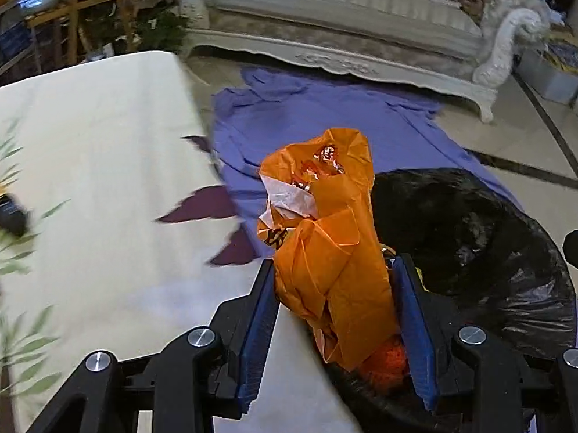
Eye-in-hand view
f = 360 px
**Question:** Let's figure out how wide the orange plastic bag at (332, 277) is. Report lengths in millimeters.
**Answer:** 34

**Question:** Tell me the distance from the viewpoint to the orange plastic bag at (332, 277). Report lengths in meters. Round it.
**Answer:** 0.11

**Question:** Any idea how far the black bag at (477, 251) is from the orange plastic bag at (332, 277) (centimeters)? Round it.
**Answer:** 32

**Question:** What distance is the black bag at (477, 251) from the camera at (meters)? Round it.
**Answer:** 0.38

